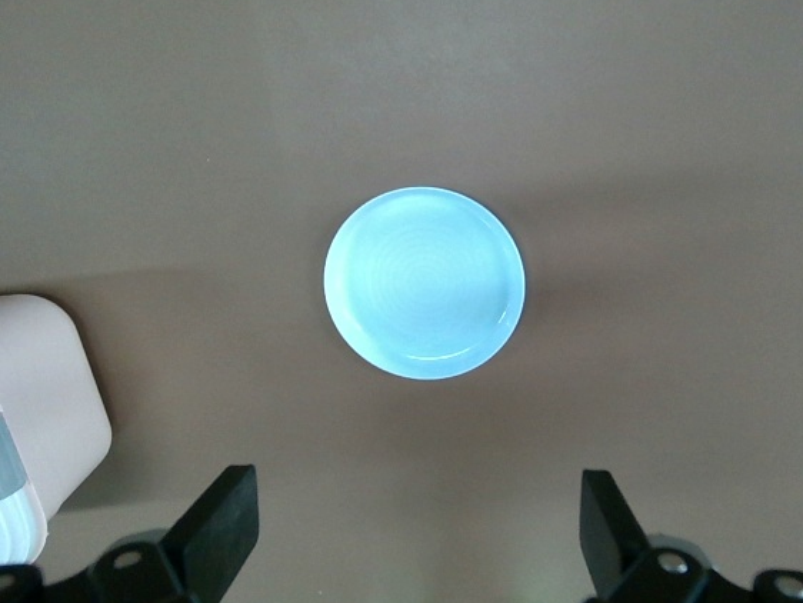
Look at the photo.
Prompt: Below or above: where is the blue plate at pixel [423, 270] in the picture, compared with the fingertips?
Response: In the picture, the blue plate at pixel [423, 270] is above the fingertips.

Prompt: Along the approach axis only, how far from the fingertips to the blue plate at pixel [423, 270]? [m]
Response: Around 0.361 meters to go.

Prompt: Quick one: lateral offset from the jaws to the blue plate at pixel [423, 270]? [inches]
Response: Probably 0.8 inches to the left.

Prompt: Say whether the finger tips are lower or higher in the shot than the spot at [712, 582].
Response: The finger tips are higher in the shot.

